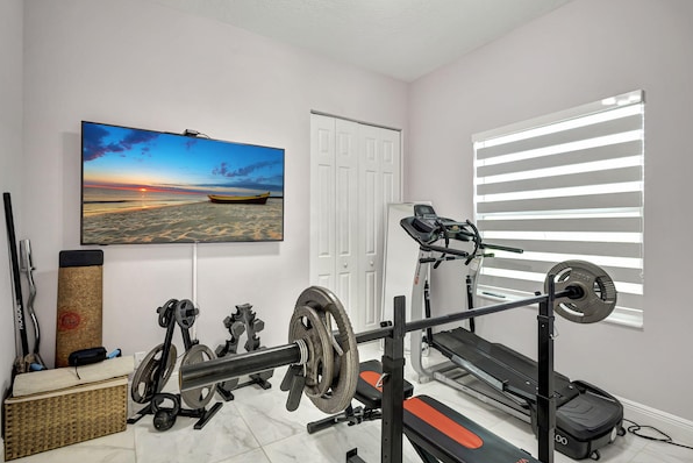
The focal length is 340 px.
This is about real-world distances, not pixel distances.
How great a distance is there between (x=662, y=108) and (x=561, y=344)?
6.24ft

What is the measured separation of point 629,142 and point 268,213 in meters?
3.00

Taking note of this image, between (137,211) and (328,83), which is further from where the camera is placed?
(328,83)

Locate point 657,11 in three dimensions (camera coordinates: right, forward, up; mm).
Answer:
(2143, 2344, 1519)

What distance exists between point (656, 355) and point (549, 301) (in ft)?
4.78

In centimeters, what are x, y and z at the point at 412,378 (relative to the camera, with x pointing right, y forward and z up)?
(60, 315, -135)

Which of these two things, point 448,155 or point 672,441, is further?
point 448,155

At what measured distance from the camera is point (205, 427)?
2321 millimetres

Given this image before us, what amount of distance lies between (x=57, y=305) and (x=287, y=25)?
295 centimetres

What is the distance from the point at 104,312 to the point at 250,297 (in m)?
1.16

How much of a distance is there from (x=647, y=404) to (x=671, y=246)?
1121mm

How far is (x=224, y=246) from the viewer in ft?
10.4

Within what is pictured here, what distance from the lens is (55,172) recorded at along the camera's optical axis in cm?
250

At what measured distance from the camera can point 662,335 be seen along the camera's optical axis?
235 centimetres

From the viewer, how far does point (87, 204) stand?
2538 mm

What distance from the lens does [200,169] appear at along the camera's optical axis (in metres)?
2.97

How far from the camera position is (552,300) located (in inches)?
65.7

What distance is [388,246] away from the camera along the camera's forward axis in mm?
3988

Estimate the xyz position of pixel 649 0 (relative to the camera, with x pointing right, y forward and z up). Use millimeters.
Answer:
(2120, 2380, 1616)

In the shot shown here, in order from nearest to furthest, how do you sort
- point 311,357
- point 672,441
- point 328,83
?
point 311,357 < point 672,441 < point 328,83

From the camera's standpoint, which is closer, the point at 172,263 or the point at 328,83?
the point at 172,263

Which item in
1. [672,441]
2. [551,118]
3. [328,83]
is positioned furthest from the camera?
[328,83]

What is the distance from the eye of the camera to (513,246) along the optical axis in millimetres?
3255
